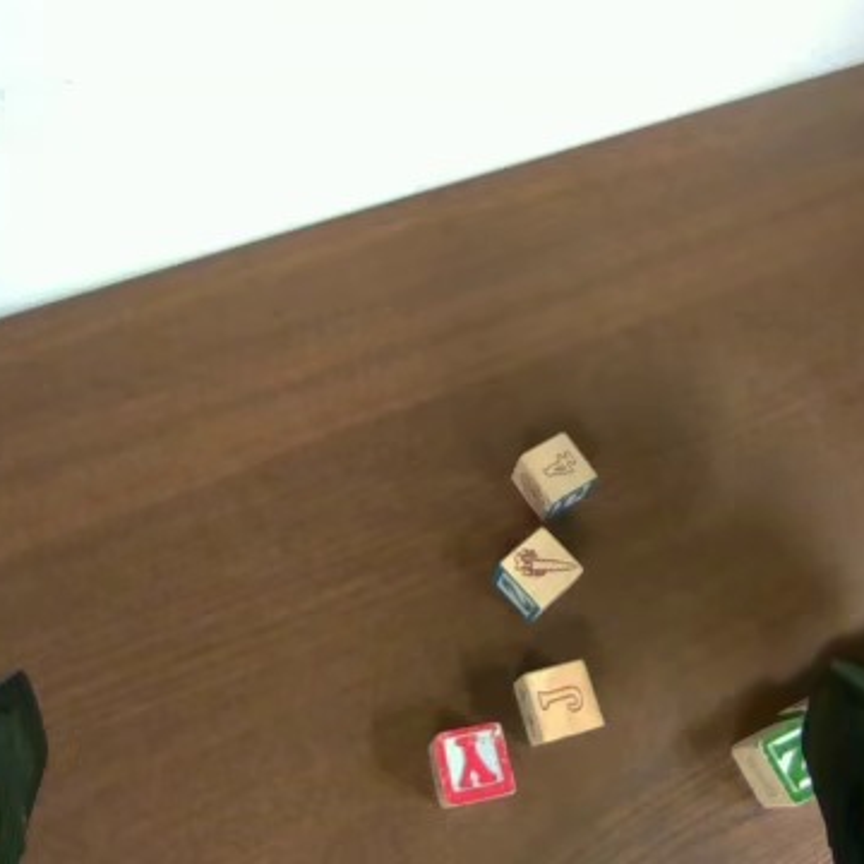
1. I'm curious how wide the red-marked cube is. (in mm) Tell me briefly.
33 mm, roughly.
